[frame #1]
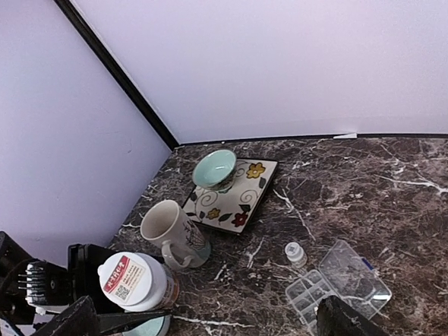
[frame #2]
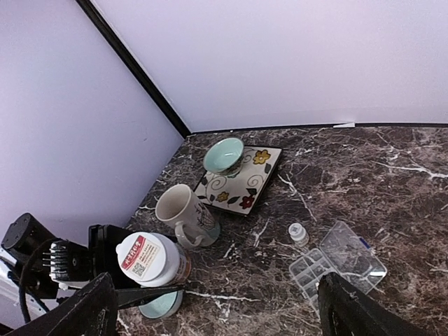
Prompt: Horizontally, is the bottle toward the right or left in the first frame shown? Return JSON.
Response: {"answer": "right"}

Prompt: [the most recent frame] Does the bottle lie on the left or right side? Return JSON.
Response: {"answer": "right"}

